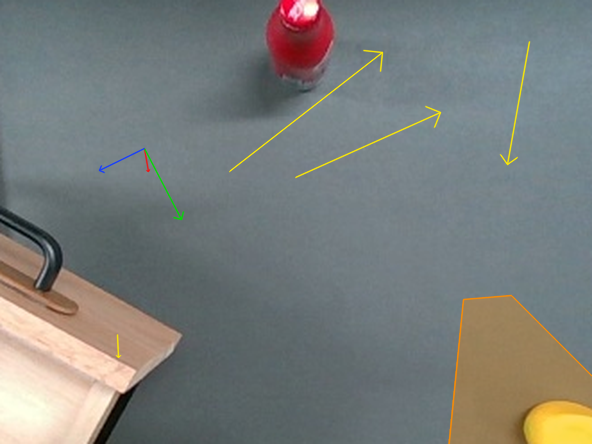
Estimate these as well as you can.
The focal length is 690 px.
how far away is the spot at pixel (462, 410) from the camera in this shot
~66.8 centimeters
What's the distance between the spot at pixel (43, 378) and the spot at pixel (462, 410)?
~40.4 centimeters
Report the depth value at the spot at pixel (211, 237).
~66.3 centimeters
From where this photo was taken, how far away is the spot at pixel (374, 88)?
~66.2 centimeters
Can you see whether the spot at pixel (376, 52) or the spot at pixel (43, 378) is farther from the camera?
the spot at pixel (376, 52)
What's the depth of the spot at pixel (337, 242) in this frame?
~66.5 centimeters
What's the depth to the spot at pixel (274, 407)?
~66.7 centimeters
